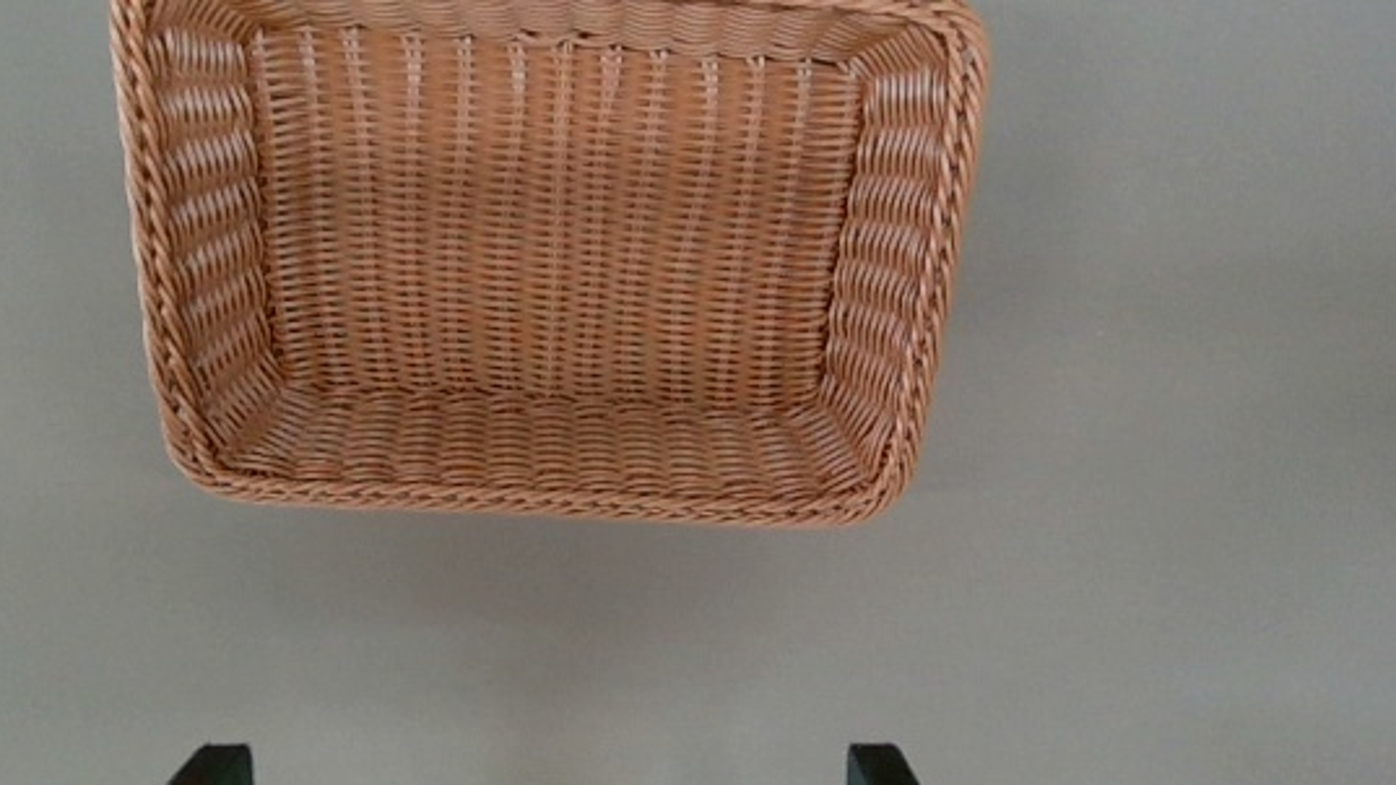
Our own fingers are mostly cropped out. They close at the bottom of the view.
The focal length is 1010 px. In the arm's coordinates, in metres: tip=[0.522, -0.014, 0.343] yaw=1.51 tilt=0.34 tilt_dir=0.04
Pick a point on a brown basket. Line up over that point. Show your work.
Brown basket: pixel (518, 230)
Where the gripper would land: (565, 222)
Error right in the picture ≈ -0.022 m
Error up in the picture ≈ -0.003 m
Picture right, in the arm's axes = (cos(yaw), sin(yaw)) = (cos(1.51), sin(1.51)) = (0.061, 0.998)
Picture up, in the arm's axes = (-sin(yaw), cos(yaw)) = (-0.998, 0.061)
Move = error right * picture right + error up * picture up = -0.022 * (0.061, 0.998) + (-0.003) * (-0.998, 0.061) = (0.002, -0.022) m
New position = tip + move = (0.522, -0.014) + (0.002, -0.022) = (0.524, -0.036) m
Length of the move = sqrt(0.002^2 + (-0.022)^2) = 0.022 m
Lined up already (within 0.02 m)? 0.022 >= 0.02, so no
